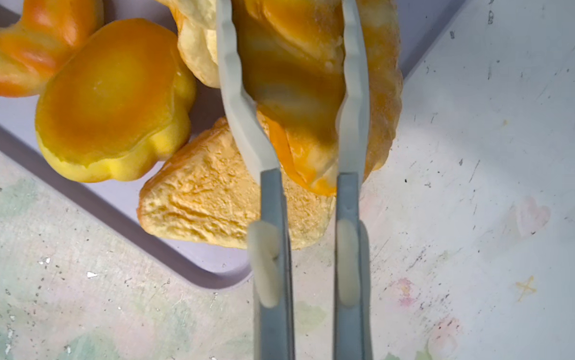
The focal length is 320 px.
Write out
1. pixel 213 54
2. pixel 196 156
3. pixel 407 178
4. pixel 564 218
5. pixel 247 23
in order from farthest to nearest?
pixel 564 218 → pixel 407 178 → pixel 196 156 → pixel 213 54 → pixel 247 23

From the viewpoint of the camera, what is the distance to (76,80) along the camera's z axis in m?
0.182

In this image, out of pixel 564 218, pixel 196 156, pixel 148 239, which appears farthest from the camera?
pixel 564 218

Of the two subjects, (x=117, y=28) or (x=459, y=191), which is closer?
(x=117, y=28)

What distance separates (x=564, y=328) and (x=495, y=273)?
113 millimetres

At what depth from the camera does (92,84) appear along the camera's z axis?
18.2 centimetres

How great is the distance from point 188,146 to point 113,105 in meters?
0.041

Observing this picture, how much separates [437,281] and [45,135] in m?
0.297

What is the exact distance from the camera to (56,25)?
19.7 centimetres

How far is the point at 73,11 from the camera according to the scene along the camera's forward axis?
0.647 ft

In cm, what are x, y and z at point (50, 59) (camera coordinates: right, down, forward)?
(-13.2, -6.2, 19.9)

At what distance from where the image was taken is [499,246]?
11.04 inches

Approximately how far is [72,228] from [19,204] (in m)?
0.035

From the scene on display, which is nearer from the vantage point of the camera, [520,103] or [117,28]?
[117,28]

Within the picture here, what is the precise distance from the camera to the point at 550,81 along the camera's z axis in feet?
0.859

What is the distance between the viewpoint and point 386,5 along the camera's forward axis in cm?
15.4

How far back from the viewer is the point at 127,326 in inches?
10.06

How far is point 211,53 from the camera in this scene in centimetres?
15.8

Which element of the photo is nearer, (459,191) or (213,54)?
(213,54)

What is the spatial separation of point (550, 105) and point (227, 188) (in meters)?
0.274

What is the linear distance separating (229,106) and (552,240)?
1.089 feet

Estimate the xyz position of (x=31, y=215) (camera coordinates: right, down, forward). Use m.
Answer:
(-0.177, 0.025, 0.237)

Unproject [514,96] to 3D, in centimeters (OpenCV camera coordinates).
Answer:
(18.6, -6.3, 26.0)
